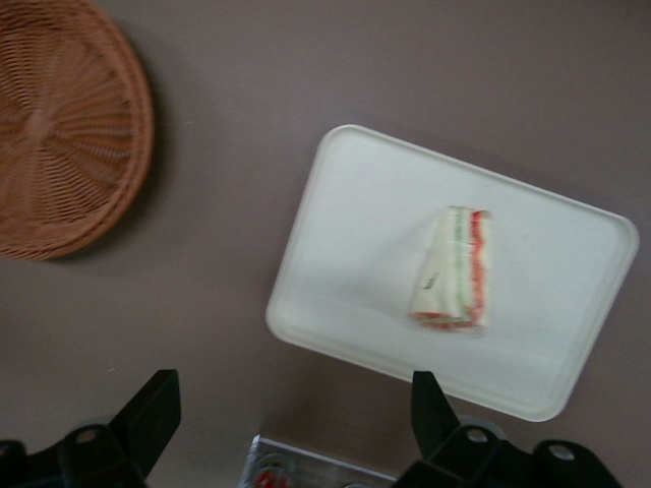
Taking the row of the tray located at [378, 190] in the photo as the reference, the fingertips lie below it.
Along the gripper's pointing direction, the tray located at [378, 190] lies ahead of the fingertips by 30.6 centimeters.
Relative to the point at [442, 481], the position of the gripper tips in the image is higher.
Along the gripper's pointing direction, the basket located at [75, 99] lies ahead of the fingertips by 31.1 centimeters.
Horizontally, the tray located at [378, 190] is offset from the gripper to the right.
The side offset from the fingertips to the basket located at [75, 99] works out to 27.0 centimeters left.
